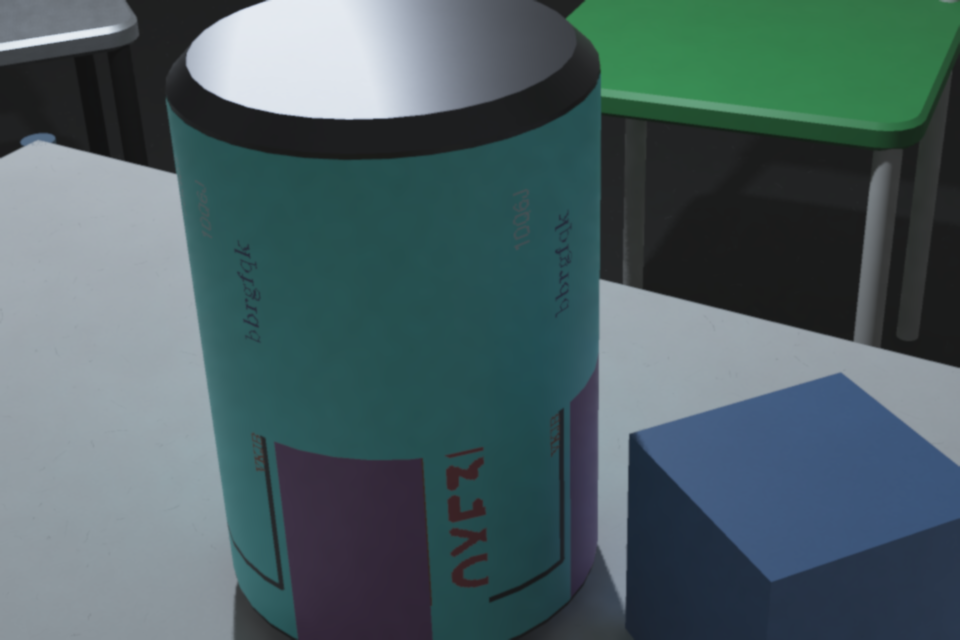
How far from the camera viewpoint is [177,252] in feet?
1.433

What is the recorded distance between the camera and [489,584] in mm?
277

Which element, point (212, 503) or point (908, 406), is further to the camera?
point (908, 406)

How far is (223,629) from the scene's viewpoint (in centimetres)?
29.8

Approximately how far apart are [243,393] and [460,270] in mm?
48

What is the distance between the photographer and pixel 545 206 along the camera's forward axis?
0.248 m

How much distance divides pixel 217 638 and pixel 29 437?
89mm

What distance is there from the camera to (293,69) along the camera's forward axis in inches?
9.90

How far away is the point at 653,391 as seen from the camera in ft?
1.201

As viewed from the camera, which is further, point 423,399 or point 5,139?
point 5,139

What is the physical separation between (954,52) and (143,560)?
150.9 cm

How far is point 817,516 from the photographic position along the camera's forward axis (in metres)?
0.250

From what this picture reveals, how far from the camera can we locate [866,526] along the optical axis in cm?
24.7

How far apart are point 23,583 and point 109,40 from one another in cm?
159.0

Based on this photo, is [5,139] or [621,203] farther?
[5,139]

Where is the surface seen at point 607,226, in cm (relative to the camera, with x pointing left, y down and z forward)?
(-19.4, -14.2, 233.8)

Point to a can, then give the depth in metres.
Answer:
[398, 308], 0.244 metres

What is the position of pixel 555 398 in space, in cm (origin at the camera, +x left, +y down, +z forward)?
(-1.3, 1.4, 26.8)
